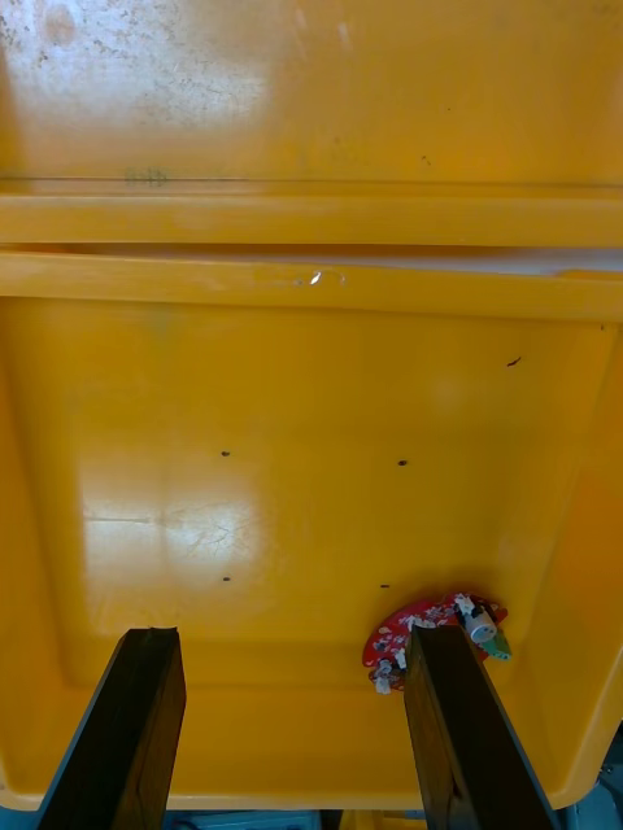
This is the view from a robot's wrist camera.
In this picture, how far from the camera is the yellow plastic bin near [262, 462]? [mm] Roughly 272 mm from the viewpoint.
